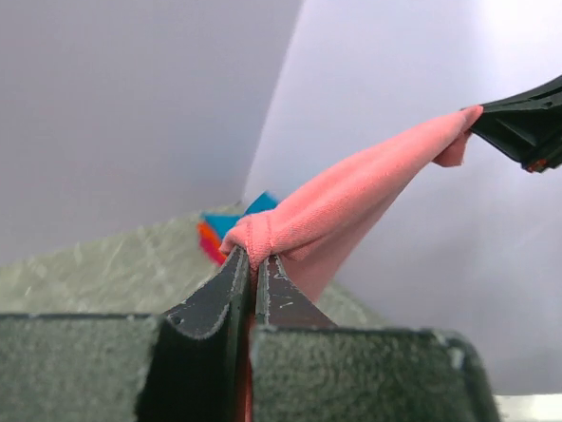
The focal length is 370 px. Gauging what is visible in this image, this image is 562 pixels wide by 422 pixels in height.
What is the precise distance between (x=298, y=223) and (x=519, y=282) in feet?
2.504

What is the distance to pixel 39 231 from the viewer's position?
70.4 cm

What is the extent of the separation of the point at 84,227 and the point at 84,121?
24.3 cm

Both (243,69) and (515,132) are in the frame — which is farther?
(243,69)

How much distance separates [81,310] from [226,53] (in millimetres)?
594

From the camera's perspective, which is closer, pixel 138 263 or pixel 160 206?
pixel 138 263

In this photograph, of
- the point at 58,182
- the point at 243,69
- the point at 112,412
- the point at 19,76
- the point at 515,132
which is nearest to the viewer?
the point at 112,412

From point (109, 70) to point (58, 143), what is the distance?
6.19 inches

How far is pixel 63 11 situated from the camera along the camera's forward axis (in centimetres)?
53.8

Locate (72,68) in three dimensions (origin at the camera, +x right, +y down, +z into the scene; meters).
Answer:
(-0.339, -0.231, 0.591)

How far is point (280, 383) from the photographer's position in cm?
3.0

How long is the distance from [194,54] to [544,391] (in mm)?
979

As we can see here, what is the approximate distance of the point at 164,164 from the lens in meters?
0.853

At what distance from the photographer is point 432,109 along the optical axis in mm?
763

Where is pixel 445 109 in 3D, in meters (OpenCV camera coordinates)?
(0.331, -0.203, 0.748)

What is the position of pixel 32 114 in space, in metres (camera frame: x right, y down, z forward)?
(-0.400, -0.156, 0.583)

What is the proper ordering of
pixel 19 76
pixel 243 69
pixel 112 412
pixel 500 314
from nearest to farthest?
pixel 112 412
pixel 19 76
pixel 500 314
pixel 243 69

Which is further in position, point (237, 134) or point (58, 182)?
point (237, 134)

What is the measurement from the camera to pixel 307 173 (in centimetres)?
99.3

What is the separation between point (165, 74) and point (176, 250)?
1.287 feet

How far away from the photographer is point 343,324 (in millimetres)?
842

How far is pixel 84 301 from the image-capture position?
67.0 cm

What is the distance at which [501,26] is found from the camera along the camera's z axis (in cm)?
65.7
